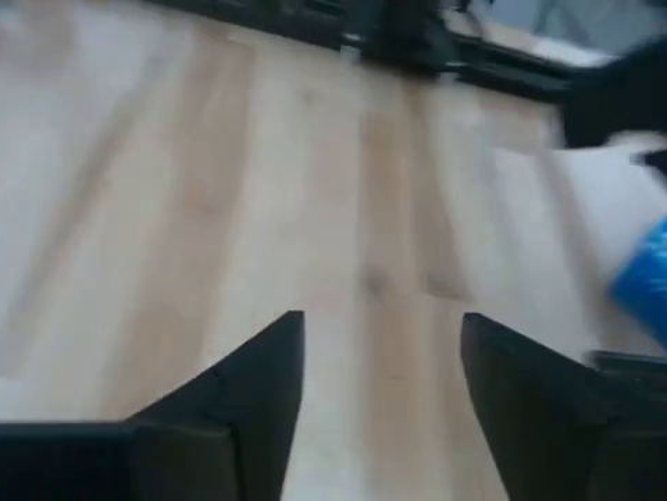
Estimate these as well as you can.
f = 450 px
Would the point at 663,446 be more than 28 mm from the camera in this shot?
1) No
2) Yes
2)
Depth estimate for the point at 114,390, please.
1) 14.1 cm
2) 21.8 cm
2)
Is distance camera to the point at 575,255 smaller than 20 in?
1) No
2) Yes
2)
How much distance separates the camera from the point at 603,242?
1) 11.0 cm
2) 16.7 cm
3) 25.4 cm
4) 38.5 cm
4)
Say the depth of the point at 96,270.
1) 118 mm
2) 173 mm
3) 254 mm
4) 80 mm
3)
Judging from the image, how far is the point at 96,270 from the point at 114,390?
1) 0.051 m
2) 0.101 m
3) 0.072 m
3)
